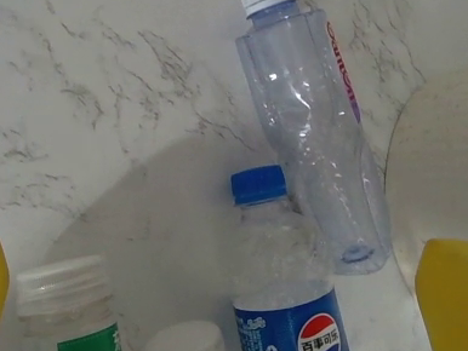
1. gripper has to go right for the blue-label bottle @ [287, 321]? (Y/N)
Y
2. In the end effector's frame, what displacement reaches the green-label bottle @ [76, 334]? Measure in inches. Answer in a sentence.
Move the gripper 2 inches left, 4 inches down and 2 inches forward.
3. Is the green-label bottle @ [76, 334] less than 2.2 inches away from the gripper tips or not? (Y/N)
N
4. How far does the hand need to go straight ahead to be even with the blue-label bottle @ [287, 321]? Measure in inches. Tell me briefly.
3 inches from the fingertips.
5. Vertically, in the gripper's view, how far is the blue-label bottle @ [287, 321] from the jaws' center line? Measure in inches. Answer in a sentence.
You need 5 inches down.
